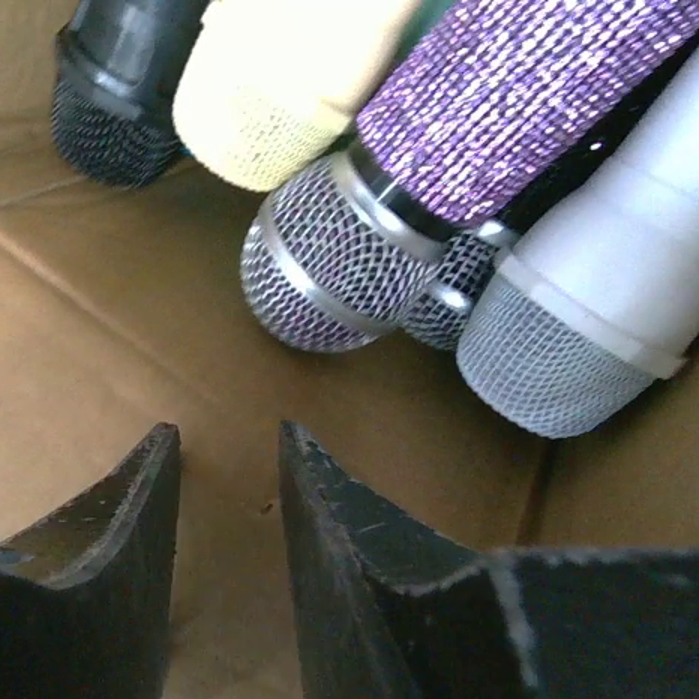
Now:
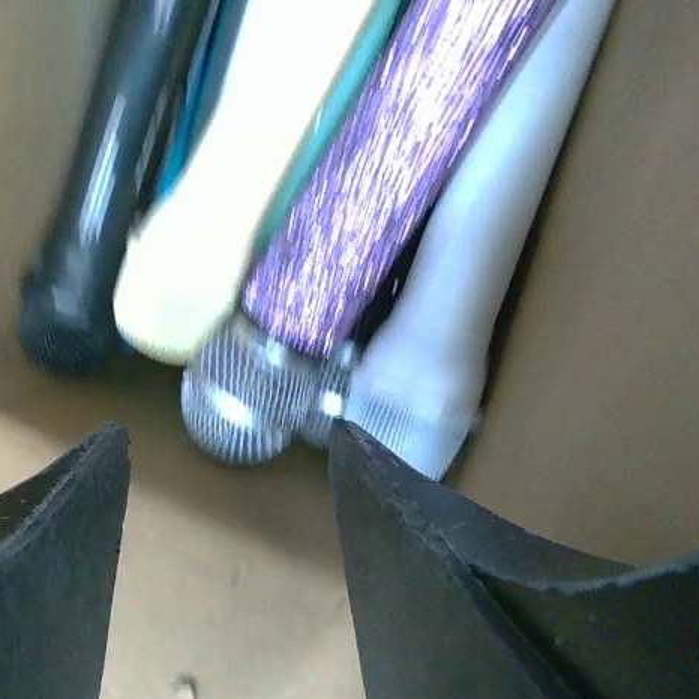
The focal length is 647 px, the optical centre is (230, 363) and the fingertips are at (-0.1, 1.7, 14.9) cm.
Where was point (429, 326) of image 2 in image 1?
[642, 221]
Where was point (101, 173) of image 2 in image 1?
out of view
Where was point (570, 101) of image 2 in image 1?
out of view
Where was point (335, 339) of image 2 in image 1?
[489, 204]
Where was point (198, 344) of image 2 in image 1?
[286, 171]
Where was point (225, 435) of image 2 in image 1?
[289, 311]
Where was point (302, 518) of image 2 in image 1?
[372, 435]
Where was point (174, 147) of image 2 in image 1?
out of view
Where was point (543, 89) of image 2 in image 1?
out of view
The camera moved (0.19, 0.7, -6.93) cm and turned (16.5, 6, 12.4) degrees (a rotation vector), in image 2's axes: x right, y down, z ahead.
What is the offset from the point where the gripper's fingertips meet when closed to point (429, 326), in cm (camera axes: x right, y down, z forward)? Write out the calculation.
In image 1: (642, 221)
Lens distortion: small
Without the rotation = (642, 221) rotated by (-16.5, -6, -12.4) degrees = (523, 341)
Parallax in x = 523 − 429 = 94 px
Pixels from centre = 523 − 230 = 293 px
Depth = (focal length × move right − pixels from centre × move ahead) / parallax = (647 × 0.19 − 293 × (-6.93)) / 94 = (122.93 − (-2030.49)) / 94 = 2153.42 / 94 = 22.9 cm
Right of the camera = (x − centre x) × depth / focal length = (429 − 230) × 22.9 / 647 = 7.0 cm
Down from the camera = (y − centre y) × depth / focal length = (326 − 363) × 22.9 / 647 = -1.3 cm
From the fingertips = (right, down, depth) − fingertips = (7.0, -1.3, 22.9) − (-0.1, 1.7, 14.9) = (7.1, -3.0, 8.0) cm
Between the fingers? no
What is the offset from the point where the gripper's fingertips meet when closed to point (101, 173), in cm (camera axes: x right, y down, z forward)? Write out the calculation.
In image 1: out of view, so can't triangulate
Estimated depth ≈ 24.7 cm
Right of the camera = (x − centre x) × depth / focal length = (101 − 230) × 24.7 / 647 = -4.9 cm
Down from the camera = (y − centre y) × depth / focal length = (173 − 363) × 24.7 / 647 = -7.3 cm
From the fingertips = (right, down, depth) − fingertips = (-4.9, -7.3, 24.7) − (-0.1, 1.7, 14.9) = (-4.8, -9.0, 9.8) cm
Between the fingers? no
